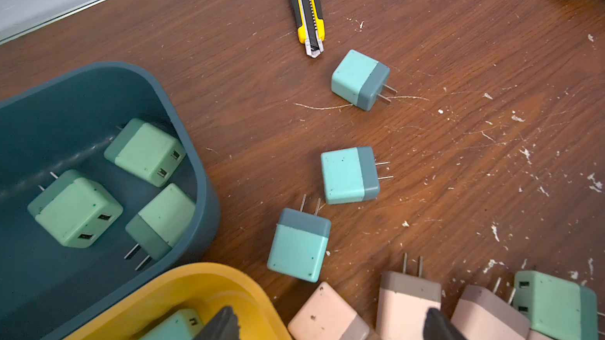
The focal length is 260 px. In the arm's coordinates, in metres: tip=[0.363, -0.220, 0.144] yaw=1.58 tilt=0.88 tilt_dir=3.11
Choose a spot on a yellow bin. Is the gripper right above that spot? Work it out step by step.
Yellow bin: at (205, 287)
Where the gripper would land: (320, 299)
Offset right in the image: about -0.080 m
Offset up in the image: about 0.008 m
Image right, in the arm's axes = (cos(yaw), sin(yaw)) = (cos(1.58), sin(1.58)) = (-0.009, 1.000)
Image up, in the arm's axes = (-sin(yaw), cos(yaw)) = (-1.000, -0.009)
Move = offset right * image right + offset up * image up = -0.080 * (-0.009, 1.000) + 0.008 * (-1.000, -0.009) = (-0.007, -0.080) m
Goal = tip + move = (0.363, -0.220) + (-0.007, -0.080) = (0.356, -0.300) m
Distance to move = sqrt((-0.007)^2 + (-0.080)^2) = 0.080 m
Lined up (within 0.02 m)? 0.080 >= 0.02, so no
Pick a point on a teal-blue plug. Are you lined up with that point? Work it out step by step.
Teal-blue plug: at (360, 75)
Where the gripper would land: (320, 299)
Offset right in the image: about 0.039 m
Offset up in the image: about 0.183 m
Image right, in the arm's axes = (cos(yaw), sin(yaw)) = (cos(1.58), sin(1.58)) = (-0.009, 1.000)
Image up, in the arm's axes = (-sin(yaw), cos(yaw)) = (-1.000, -0.009)
Move = offset right * image right + offset up * image up = 0.039 * (-0.009, 1.000) + 0.183 * (-1.000, -0.009) = (-0.183, 0.037) m
Goal = tip + move = (0.363, -0.220) + (-0.183, 0.037) = (0.180, -0.183) m
Distance to move = sqrt((-0.183)^2 + 0.037^2) = 0.187 m
Lined up (within 0.02 m)? 0.187 >= 0.02, so no
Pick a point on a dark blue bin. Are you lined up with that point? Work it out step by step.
Dark blue bin: at (31, 288)
Where the gripper would land: (320, 299)
Offset right in the image: about -0.230 m
Offset up in the image: about 0.008 m
Image right, in the arm's axes = (cos(yaw), sin(yaw)) = (cos(1.58), sin(1.58)) = (-0.009, 1.000)
Image up, in the arm's axes = (-sin(yaw), cos(yaw)) = (-1.000, -0.009)
Move = offset right * image right + offset up * image up = -0.230 * (-0.009, 1.000) + 0.008 * (-1.000, -0.009) = (-0.006, -0.230) m
Goal = tip + move = (0.363, -0.220) + (-0.006, -0.230) = (0.357, -0.450) m
Distance to move = sqrt((-0.006)^2 + (-0.230)^2) = 0.230 m
Lined up (within 0.02 m)? 0.230 >= 0.02, so no
